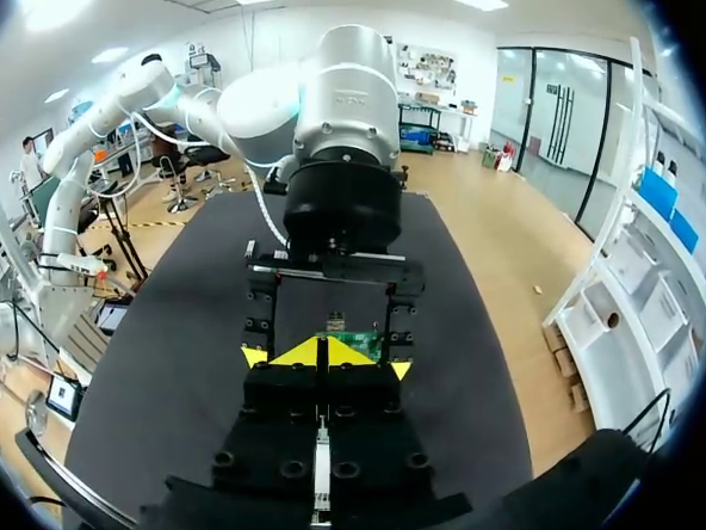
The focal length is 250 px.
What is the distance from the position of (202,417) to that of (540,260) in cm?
230.7

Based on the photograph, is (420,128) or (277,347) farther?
(420,128)

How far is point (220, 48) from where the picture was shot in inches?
94.47

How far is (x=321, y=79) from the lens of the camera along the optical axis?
6.93 inches

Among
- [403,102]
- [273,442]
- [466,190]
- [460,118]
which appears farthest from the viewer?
[460,118]

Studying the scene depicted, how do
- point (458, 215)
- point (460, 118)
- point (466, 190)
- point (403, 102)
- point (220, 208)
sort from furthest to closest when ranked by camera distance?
point (460, 118) > point (403, 102) > point (466, 190) > point (458, 215) > point (220, 208)

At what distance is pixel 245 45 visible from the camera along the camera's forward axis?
2456 mm

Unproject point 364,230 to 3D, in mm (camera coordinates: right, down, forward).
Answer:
(6, -18, 134)

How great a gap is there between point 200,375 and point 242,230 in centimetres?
35.8

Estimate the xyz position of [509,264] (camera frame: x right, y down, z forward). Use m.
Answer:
(1.193, 0.015, 1.648)

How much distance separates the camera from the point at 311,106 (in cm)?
17.5

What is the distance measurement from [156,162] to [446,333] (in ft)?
8.739

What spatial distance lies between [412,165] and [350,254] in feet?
10.455

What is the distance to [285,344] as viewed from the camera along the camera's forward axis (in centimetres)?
34.6

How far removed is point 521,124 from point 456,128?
1.214m

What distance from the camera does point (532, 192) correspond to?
2.760 meters

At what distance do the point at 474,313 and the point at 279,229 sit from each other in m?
0.441

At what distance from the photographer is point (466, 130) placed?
364.5cm

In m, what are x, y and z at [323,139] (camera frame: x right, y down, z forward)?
(-0.021, -0.096, 0.175)

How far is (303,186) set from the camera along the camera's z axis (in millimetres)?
121

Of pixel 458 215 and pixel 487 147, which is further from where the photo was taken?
pixel 487 147

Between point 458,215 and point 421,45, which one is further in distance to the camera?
point 421,45

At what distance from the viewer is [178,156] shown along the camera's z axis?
1860mm
